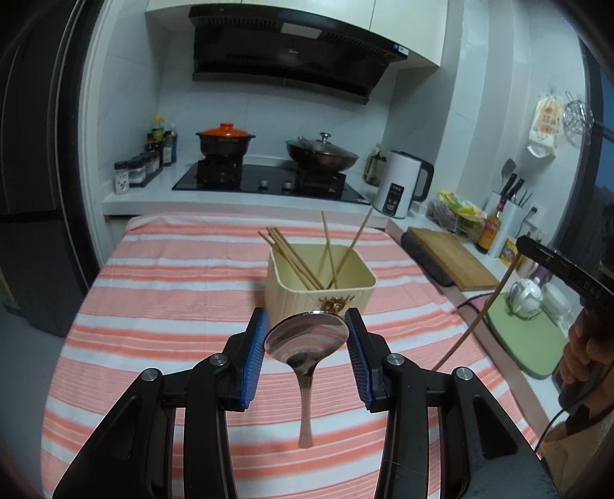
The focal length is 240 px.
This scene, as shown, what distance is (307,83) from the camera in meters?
0.93

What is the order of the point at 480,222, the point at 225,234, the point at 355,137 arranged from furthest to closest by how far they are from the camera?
the point at 355,137 → the point at 480,222 → the point at 225,234

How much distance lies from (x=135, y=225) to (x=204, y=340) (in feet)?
1.51

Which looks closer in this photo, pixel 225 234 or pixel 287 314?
pixel 287 314

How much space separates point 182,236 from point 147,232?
11.7 cm

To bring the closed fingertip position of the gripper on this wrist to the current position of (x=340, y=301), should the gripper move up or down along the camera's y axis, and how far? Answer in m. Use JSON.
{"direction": "down", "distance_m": 0.035}

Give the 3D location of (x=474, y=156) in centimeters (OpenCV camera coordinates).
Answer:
(77.0, -44.3, 81.2)

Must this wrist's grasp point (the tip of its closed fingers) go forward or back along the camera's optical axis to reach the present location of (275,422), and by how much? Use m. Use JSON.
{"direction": "forward", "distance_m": 0.130}

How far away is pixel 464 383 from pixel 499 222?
963 millimetres

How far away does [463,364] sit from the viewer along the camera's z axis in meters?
0.38

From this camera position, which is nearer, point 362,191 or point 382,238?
point 382,238

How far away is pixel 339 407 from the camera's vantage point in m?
0.29

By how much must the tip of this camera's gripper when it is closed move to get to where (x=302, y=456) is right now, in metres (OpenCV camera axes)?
(-0.004, 0.224, 0.092)

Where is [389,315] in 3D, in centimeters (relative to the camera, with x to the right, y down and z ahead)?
(18.2, 13.2, 47.8)

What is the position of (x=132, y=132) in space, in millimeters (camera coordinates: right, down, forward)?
(-698, -490, 674)

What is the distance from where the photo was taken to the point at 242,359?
0.08m

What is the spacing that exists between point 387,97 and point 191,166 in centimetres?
112.9

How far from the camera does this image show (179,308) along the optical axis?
38.7 cm

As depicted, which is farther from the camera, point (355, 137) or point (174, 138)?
point (355, 137)

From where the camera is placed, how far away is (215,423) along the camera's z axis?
0.158 ft

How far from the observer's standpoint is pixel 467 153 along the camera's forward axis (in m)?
0.84

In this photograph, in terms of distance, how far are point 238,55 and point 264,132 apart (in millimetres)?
449

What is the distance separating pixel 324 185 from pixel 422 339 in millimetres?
739

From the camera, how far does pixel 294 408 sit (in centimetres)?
28.2

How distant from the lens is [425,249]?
2.124 feet

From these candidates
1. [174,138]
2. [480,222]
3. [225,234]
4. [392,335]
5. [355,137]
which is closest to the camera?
[392,335]

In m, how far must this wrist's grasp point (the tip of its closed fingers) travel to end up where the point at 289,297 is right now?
0.19
